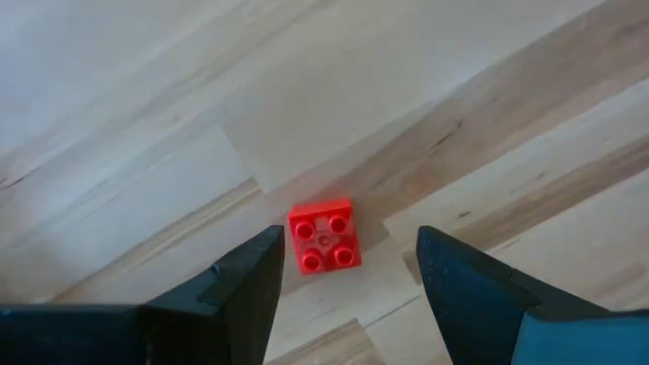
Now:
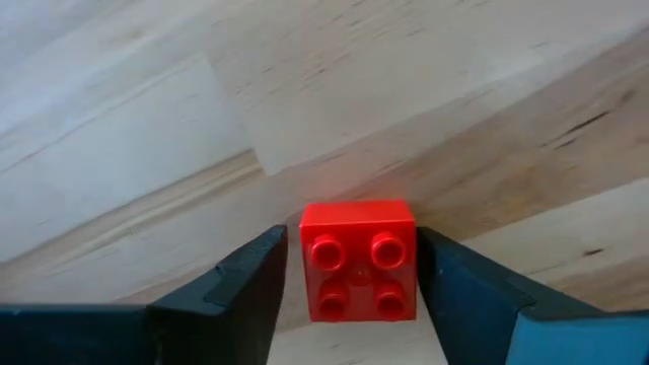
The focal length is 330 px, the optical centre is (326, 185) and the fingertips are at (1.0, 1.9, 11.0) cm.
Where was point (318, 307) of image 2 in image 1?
[303, 264]
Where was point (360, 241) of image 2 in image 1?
[322, 221]
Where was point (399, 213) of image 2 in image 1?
[343, 203]
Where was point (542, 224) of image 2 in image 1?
[431, 201]
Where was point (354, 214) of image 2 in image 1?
[318, 206]
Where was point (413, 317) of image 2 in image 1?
[360, 263]
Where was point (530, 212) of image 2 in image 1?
[423, 195]
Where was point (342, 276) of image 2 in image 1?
[316, 243]
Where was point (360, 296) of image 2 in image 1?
[326, 254]
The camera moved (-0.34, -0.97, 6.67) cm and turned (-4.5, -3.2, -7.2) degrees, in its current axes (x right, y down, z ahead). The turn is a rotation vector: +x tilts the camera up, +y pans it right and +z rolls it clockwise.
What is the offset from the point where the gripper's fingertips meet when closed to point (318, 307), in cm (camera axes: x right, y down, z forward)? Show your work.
In image 1: (303, 264)
Lens distortion: small
Without the rotation = (303, 264) rotated by (4.5, 3.2, 7.2) degrees = (314, 235)
Disparity in y = 235 - 307 = -72 px
Pixels from centre = 235 - 185 = 50 px
Depth = (focal length * move down - pixels from centre * move ahead) / disparity = (330 * (-0.97) - 50 * 6.67) / (-72) = (-320.1 - 333.5) / (-72) = -653.6 / (-72) = 9.1 cm
Right of the camera = (x - centre x) * depth / focal length = (318 - 326) * 9.1 / 330 = -0.2 cm
Down from the camera = (y - centre y) * depth / focal length = (307 - 185) * 9.1 / 330 = 3.4 cm
Offset = (right, down, depth) - fingertips = (-0.2, 3.4, 9.1) - (1.0, 1.9, 11.0) = (-1.2, 1.5, -1.9) cm
If I closed now, would that point be between the fingertips? yes
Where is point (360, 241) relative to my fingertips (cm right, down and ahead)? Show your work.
In image 1: (322, 221)
Lens distortion: small
Without the rotation = (322, 221) rotated by (4.5, 3.2, 7.2) degrees = (338, 195)
Disparity in y = 195 - 241 = -46 px
Pixels from centre = 195 - 185 = 10 px
Depth = (focal length * move down - pixels from centre * move ahead) / disparity = (330 * (-0.97) - 10 * 6.67) / (-46) = (-320.1 - 66.7) / (-46) = -386.8 / (-46) = 8.4 cm
Right of the camera = (x - centre x) * depth / focal length = (360 - 326) * 8.4 / 330 = 0.9 cm
Down from the camera = (y - centre y) * depth / focal length = (241 - 185) * 8.4 / 330 = 1.4 cm
Offset = (right, down, depth) - fingertips = (0.9, 1.4, 8.4) - (1.0, 1.9, 11.0) = (-0.1, -0.5, -2.6) cm
If I closed now, would that point be between the fingertips? maybe
